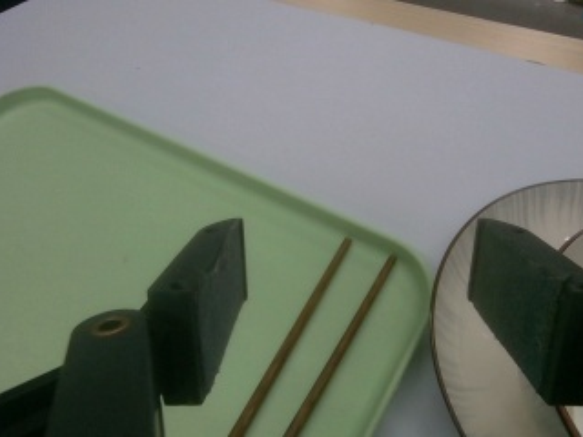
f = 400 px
Question: Point column 186, row 394 or point column 281, row 110, farther from camera?
Answer: point column 281, row 110

Question: please estimate depth for point column 336, row 97
(Unit: mm) Roughly is fine.
Answer: 310 millimeters

Question: From the camera, how far is point column 327, row 368 in mm? Roughly is fine.
Answer: 181 millimeters

